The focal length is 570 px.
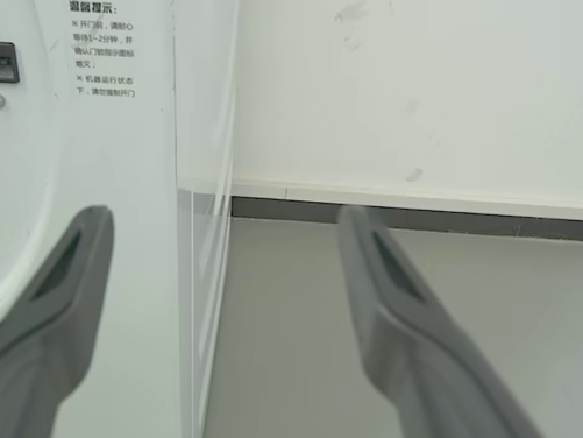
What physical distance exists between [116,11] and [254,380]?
57.8 cm

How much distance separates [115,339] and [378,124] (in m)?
0.669

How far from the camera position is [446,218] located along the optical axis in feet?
3.373

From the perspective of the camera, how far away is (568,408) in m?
0.761

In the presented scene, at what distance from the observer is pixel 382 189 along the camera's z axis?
100.6 cm

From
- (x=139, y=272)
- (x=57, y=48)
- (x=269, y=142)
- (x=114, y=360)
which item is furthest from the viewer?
(x=269, y=142)

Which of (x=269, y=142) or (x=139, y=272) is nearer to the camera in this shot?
(x=139, y=272)

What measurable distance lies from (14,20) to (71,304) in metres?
0.247

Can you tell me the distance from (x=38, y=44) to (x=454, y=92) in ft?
2.449

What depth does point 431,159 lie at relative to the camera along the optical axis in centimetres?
97.4

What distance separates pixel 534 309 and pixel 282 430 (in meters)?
0.446

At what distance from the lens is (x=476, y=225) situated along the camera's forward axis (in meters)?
1.036

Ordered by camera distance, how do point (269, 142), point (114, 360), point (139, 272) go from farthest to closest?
point (269, 142) → point (114, 360) → point (139, 272)

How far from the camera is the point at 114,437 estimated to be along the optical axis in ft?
1.419

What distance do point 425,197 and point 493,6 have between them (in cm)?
31.9

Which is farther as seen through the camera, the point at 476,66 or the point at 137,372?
the point at 476,66

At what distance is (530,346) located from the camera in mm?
845

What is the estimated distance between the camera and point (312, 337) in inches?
32.23

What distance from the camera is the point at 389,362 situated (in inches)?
3.50

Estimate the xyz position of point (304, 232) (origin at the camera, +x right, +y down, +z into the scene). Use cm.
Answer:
(1.9, 2.1, 102.7)

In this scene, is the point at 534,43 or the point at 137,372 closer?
the point at 137,372

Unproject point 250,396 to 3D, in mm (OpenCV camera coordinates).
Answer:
(-53, 219, 722)

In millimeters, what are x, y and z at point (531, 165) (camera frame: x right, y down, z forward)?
(384, -89, 978)
